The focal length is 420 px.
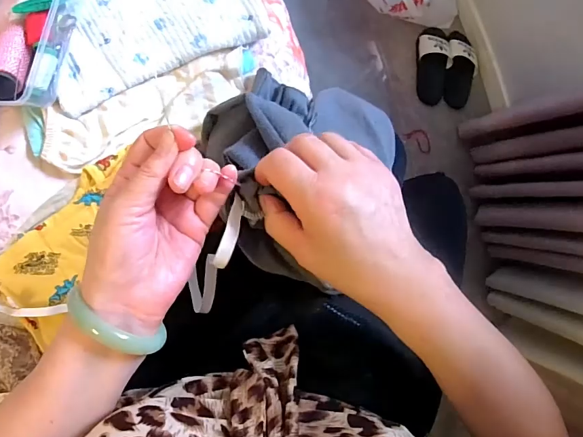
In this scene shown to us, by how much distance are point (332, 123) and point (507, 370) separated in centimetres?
31.7

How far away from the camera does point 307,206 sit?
0.259 meters

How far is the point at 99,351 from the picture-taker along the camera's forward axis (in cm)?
24.3

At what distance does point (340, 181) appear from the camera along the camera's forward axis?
0.260 meters

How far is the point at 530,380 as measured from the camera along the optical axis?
26.9 cm

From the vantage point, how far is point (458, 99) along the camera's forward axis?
1.127 m

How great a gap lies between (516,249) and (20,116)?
1.115 m

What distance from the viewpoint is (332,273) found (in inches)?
10.82

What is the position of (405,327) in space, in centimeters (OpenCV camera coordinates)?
(8.1, 7.3, 27.5)

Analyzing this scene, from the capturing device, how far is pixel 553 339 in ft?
2.625

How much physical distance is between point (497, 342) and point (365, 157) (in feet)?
0.546

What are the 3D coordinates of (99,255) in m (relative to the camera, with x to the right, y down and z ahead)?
(-0.118, 0.021, 0.238)

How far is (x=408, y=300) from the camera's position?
0.269 meters

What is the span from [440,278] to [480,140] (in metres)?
0.947

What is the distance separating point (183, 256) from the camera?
0.273m

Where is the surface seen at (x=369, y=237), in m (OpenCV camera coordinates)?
(0.050, 0.011, 0.263)

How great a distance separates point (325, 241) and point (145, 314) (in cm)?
12.5

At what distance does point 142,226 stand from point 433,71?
1.084m
